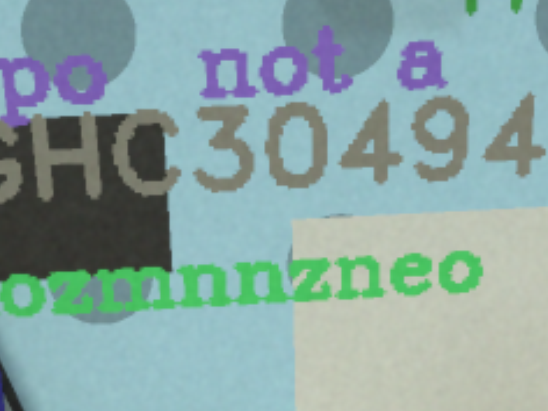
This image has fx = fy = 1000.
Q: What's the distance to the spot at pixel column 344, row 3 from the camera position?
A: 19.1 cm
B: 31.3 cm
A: A
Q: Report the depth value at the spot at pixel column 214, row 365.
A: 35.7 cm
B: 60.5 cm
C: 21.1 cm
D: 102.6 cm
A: C
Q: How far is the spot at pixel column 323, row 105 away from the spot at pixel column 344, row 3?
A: 2.0 cm.
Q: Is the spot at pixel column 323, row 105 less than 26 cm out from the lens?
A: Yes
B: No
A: A
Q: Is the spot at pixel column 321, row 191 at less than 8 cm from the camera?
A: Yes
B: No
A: B
